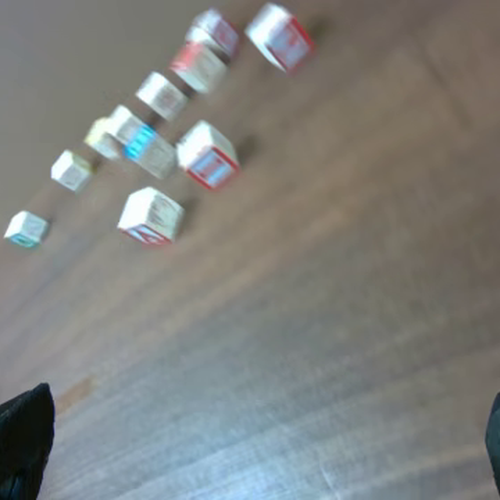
Estimate the gripper-frame move that brings the fingertips to the cat cube at pixel x=206, y=152. (in cm) No need to be exact.
=> 5 left, 0 up and 24 forward
